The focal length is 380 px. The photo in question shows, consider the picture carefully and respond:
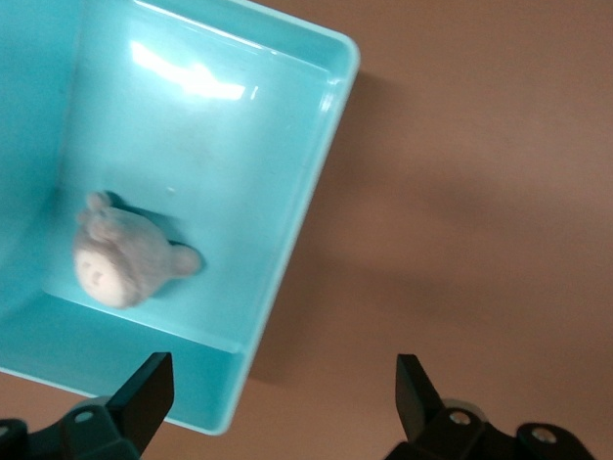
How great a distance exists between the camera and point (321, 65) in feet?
1.042

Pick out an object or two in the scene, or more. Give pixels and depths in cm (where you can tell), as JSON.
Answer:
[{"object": "light blue rectangular plastic bin", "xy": [285, 228]}, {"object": "small beige plush toy", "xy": [125, 259], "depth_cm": 30.5}]

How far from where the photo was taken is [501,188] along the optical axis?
0.350 metres

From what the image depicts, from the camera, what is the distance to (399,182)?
351mm

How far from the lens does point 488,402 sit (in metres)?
0.419

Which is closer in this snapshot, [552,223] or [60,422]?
[60,422]

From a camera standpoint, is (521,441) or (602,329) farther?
(602,329)

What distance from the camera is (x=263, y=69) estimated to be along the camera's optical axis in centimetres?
32.6

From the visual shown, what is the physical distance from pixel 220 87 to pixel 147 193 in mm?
122

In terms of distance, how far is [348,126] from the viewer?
0.338 m

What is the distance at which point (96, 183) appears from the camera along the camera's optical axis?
14.17 inches

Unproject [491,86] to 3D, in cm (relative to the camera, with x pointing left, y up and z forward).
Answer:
(-16.0, 12.4, 32.5)

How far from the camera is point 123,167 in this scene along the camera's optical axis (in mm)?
355

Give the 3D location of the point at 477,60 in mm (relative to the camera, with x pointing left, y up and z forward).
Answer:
(-145, 144, 320)

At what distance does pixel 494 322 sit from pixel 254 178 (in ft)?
0.934

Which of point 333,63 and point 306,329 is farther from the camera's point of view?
point 306,329

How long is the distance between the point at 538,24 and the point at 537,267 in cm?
21.9

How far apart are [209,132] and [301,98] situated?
0.290ft
